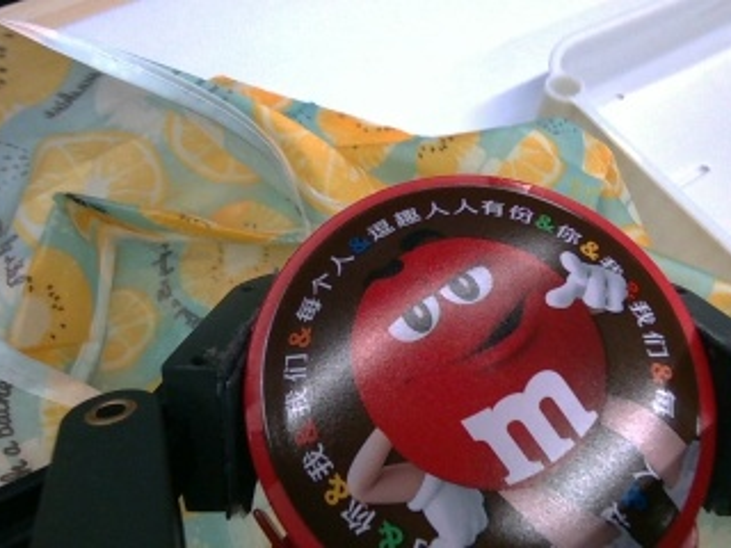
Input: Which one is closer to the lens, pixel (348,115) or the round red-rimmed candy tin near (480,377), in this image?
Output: the round red-rimmed candy tin near (480,377)
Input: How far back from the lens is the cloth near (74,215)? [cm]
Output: 17.7 centimetres
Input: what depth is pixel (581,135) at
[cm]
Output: 17.4 centimetres
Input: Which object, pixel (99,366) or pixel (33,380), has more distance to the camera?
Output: pixel (99,366)
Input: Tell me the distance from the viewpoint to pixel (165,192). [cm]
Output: 20.3 centimetres
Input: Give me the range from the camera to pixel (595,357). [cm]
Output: 7.0 centimetres
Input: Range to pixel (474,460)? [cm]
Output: 6.6 centimetres
